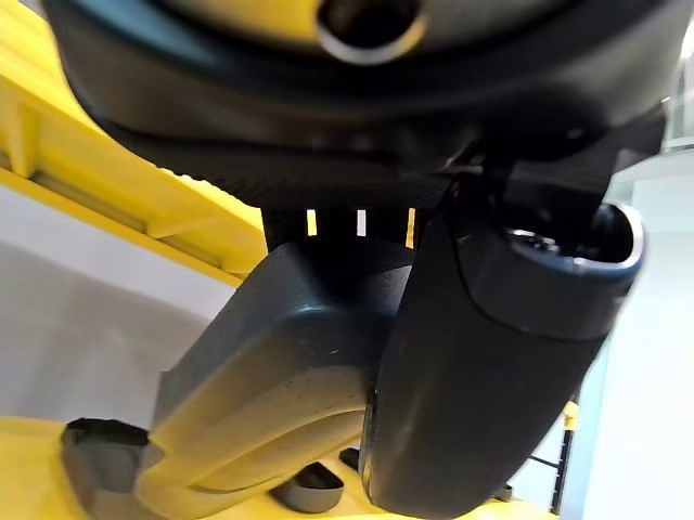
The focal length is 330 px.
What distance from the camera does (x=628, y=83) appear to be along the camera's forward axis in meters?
0.048

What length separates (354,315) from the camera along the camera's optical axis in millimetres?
88

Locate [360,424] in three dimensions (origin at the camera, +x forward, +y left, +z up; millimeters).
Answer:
(119, 0, -54)

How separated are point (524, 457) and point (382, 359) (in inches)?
1.58

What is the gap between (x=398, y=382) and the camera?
0.248 ft

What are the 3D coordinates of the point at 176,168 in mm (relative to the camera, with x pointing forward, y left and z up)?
(62, 35, 20)

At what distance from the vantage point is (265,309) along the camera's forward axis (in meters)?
0.097

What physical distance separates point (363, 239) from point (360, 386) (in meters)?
0.047

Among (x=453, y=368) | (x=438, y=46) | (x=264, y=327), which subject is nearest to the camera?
(x=438, y=46)

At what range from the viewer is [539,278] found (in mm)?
54

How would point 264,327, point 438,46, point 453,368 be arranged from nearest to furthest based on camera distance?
point 438,46 → point 453,368 → point 264,327

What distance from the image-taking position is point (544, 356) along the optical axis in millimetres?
62

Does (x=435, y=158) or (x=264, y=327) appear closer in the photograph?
(x=435, y=158)

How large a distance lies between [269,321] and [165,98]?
57mm

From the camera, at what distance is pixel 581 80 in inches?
1.81

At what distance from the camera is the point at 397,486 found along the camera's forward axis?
8.9cm

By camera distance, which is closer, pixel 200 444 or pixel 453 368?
pixel 453 368

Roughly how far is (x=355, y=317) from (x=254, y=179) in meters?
0.043

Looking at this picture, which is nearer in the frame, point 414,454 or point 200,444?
point 414,454

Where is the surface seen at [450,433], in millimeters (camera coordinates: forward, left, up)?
(74, -20, -36)

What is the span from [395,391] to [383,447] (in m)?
0.019

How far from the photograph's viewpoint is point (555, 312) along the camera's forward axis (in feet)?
0.188
